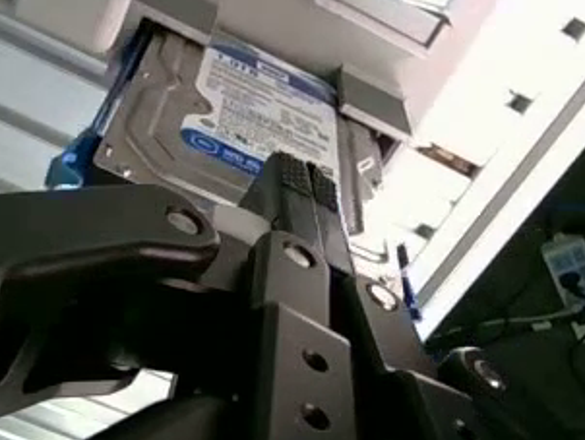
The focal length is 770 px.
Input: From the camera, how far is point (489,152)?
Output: approximately 0.381 meters
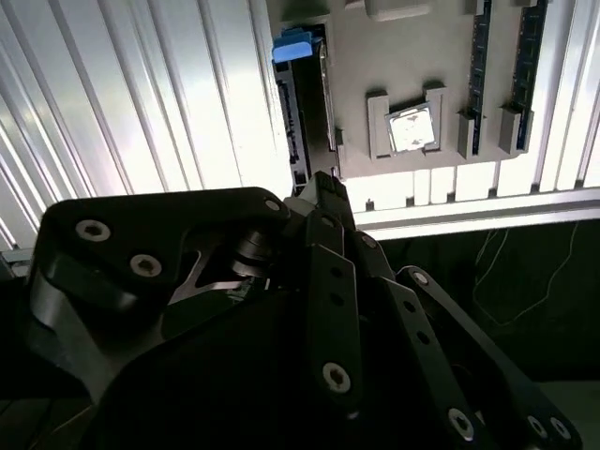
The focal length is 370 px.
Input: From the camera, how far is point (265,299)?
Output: approximately 0.087 meters
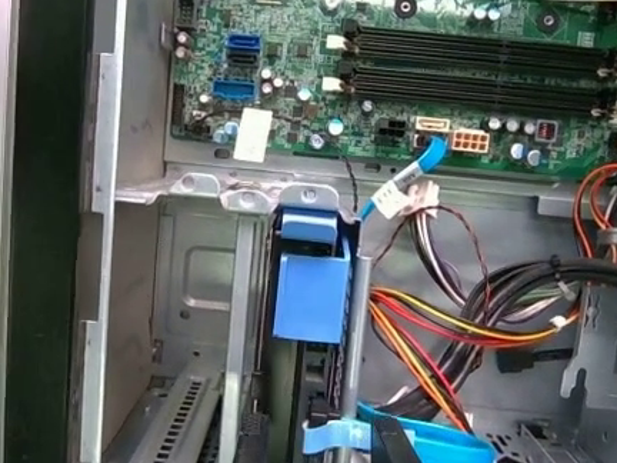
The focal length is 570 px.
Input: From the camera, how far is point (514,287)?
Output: approximately 0.280 meters
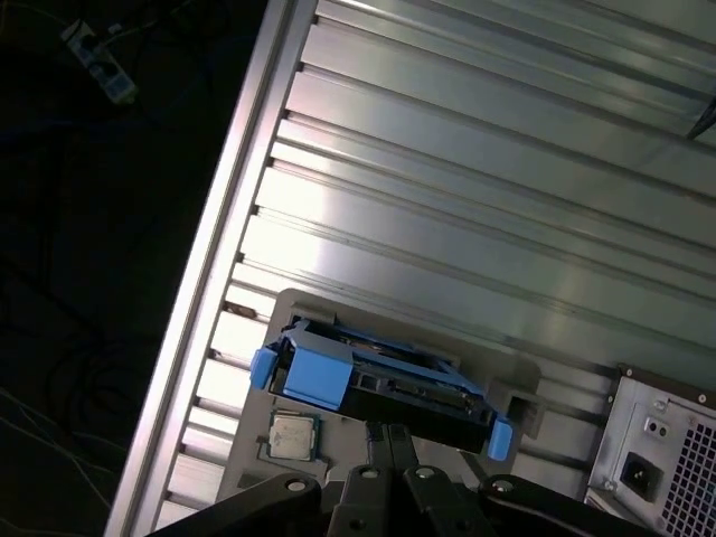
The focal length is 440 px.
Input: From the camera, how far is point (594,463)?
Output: approximately 0.349 meters
